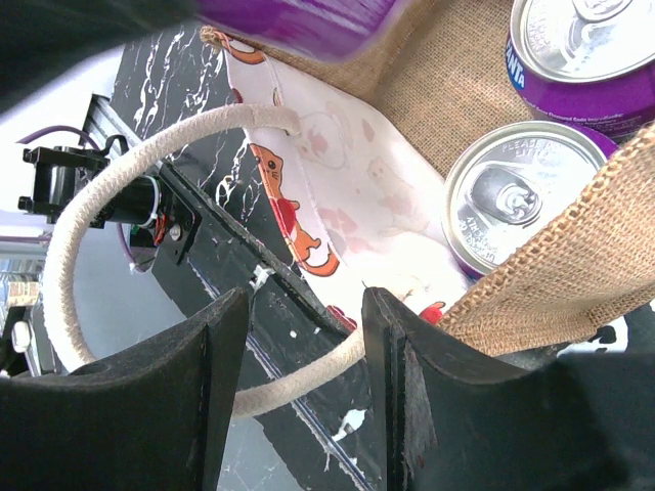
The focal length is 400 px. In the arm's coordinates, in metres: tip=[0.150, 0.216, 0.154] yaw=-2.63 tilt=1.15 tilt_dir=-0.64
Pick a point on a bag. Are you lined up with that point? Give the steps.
Bag: at (433, 76)
Where the gripper would land, going straight down: (324, 294)
Error right in the image ≈ -0.011 m (measured parallel to the ground, though from here the point appears right of the landing spot)
Error up in the image ≈ 0.148 m
Image right, in the arm's axes = (cos(yaw), sin(yaw)) = (cos(-2.63), sin(-2.63)) = (-0.872, -0.490)
Image up, in the arm's axes = (-sin(yaw), cos(yaw)) = (0.490, -0.872)
Move = error right × image right + error up × image up = -0.011 × (-0.872, -0.490) + 0.148 × (0.490, -0.872) = (0.082, -0.124) m
Goal = tip + move = (0.150, 0.216) + (0.082, -0.124) = (0.232, 0.092) m
Length of the move = √(0.082² + (-0.124)²) = 0.149 m
Lined up (within 0.02 m)? 0.149 ≥ 0.02, so no
